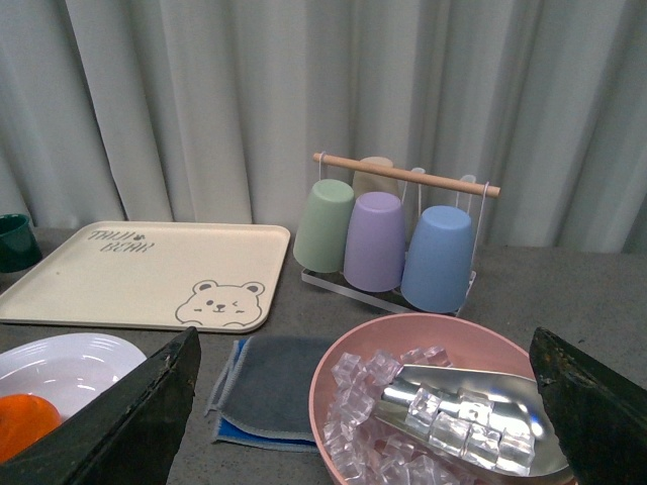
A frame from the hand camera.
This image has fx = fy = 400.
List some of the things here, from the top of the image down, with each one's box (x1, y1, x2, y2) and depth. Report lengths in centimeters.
1. plastic cup: [353, 157, 399, 198]; 57.6 cm
2. plastic cup: [293, 179, 355, 273]; 51.3 cm
3. plastic cup: [344, 192, 405, 292]; 46.9 cm
4. plastic cup: [400, 206, 474, 313]; 44.1 cm
5. dark green cup: [0, 214, 42, 273]; 63.2 cm
6. cream bear tray: [0, 222, 290, 332]; 61.4 cm
7. pink bowl: [308, 313, 535, 485]; 38.1 cm
8. white plate: [0, 333, 146, 419]; 43.7 cm
9. clear ice cube: [424, 346, 453, 367]; 37.6 cm
10. clear ice cube: [400, 348, 428, 365]; 38.0 cm
11. clear ice cube: [366, 350, 401, 386]; 35.9 cm
12. clear ice cube: [332, 353, 367, 388]; 35.3 cm
13. metal ice scoop: [374, 365, 572, 485]; 30.0 cm
14. clear ice cube: [404, 386, 441, 439]; 31.7 cm
15. clear ice cube: [458, 389, 493, 426]; 31.1 cm
16. orange ball: [0, 394, 62, 463]; 33.8 cm
17. clear ice cube: [429, 412, 471, 457]; 29.9 cm
18. clear ice cube: [462, 423, 501, 470]; 28.8 cm
19. clear ice cube: [496, 429, 535, 476]; 28.2 cm

